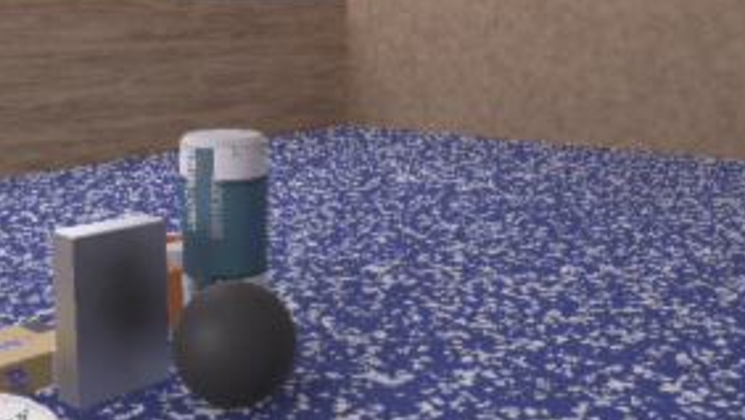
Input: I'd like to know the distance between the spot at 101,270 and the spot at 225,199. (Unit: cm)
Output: Approx. 8.9 cm
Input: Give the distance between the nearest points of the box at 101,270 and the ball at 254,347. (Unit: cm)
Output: Approx. 1.9 cm
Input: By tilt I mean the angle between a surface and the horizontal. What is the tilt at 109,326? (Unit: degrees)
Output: Approx. 90°
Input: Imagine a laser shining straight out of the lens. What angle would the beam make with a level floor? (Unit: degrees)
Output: Approx. 12°
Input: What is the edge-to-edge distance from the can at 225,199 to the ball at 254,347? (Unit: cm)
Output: Approx. 3.0 cm
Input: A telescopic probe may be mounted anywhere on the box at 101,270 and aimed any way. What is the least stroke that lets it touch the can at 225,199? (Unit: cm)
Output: Approx. 3.2 cm
